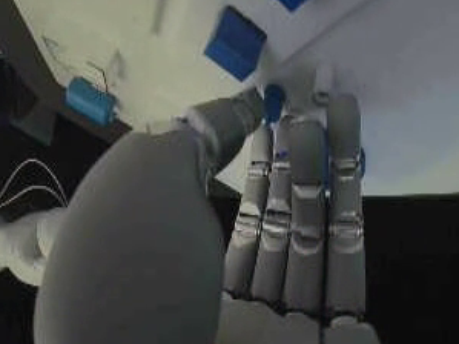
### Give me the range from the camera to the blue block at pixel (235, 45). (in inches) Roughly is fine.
3

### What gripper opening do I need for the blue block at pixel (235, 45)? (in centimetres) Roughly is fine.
2

